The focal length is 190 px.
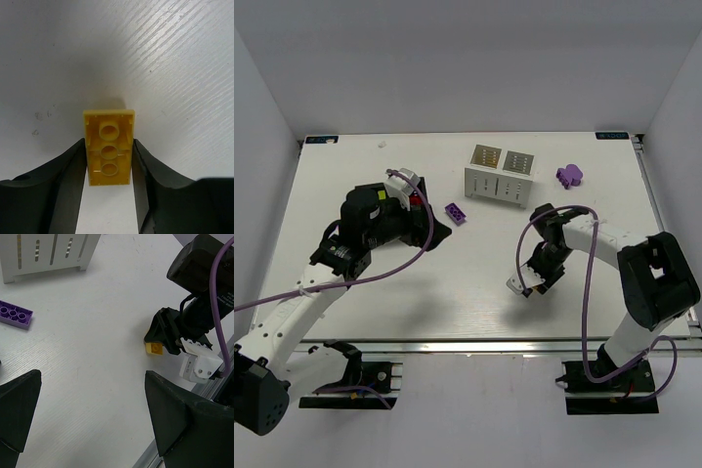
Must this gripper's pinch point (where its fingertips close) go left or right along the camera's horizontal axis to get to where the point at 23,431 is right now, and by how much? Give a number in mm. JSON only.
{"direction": "left", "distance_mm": 38}

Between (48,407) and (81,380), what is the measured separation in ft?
0.262

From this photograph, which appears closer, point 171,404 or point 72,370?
point 171,404

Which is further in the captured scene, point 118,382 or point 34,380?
point 118,382

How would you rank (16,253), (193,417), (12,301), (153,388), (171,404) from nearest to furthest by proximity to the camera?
1. (193,417)
2. (171,404)
3. (153,388)
4. (16,253)
5. (12,301)

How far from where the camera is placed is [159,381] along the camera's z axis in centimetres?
11.8

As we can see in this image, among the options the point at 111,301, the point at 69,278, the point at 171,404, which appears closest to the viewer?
the point at 171,404

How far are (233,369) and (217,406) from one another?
552mm

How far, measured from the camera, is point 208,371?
0.307m

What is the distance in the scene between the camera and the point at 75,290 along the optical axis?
0.424m

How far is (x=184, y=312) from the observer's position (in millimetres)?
348

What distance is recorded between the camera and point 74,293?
0.420 metres

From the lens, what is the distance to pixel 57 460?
308 mm

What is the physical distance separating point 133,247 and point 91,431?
495 millimetres

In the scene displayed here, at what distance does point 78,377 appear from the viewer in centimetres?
36.7

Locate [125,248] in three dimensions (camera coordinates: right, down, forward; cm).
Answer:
(2.3, -28.3, 53.3)

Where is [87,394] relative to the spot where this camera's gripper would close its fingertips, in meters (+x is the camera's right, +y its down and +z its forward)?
(-0.037, 0.065, 0.217)

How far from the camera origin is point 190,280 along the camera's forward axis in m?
0.288

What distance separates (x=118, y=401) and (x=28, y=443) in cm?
17.9

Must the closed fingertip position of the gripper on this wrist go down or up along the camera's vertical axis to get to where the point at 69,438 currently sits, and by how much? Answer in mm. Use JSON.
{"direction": "down", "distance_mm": 136}

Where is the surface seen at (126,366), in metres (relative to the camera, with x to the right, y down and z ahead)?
(0.020, 0.033, 0.421)

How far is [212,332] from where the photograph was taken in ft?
1.896

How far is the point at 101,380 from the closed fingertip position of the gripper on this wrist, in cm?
24.1

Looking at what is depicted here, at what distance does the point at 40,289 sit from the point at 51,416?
0.257 meters

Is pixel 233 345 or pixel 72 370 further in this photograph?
pixel 233 345

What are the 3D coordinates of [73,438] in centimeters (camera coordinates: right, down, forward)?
(-7.6, 15.6, 33.0)

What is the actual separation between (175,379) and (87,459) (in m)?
0.264
